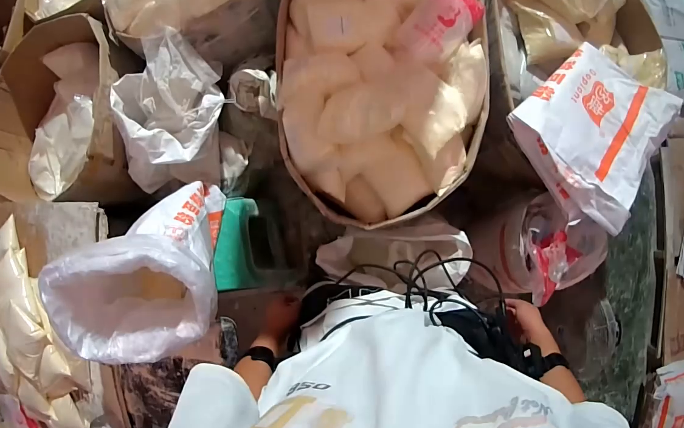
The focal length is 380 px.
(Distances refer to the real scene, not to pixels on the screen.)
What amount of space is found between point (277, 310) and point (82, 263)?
15.99 inches

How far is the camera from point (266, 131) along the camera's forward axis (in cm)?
115.3

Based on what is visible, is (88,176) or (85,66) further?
(85,66)

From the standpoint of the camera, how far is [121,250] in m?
0.615

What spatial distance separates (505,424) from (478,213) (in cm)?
124.9

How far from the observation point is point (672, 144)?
1.239 metres

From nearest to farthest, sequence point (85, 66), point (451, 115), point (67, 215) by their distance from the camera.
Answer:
point (451, 115)
point (67, 215)
point (85, 66)

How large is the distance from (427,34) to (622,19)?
2.609 feet

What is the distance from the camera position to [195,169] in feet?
3.642

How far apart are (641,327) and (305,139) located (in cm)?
180.6

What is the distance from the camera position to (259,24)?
3.384 ft

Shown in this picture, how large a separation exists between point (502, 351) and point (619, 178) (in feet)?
1.920

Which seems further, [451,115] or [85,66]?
[85,66]

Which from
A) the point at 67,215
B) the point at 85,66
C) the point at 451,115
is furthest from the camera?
the point at 85,66

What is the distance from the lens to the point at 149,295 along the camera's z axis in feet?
3.073

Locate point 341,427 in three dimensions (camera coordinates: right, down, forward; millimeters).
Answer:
(-5, 185, 287)

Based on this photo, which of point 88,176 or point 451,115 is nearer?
point 451,115

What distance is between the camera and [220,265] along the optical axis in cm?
111.8

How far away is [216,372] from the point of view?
0.419 m

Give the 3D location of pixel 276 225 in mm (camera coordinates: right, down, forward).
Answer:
(-257, 48, 1456)

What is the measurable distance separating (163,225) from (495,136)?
0.866 meters

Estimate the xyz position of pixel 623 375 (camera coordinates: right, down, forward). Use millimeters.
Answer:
(1353, 860, 1347)

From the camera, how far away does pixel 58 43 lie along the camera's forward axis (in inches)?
41.87
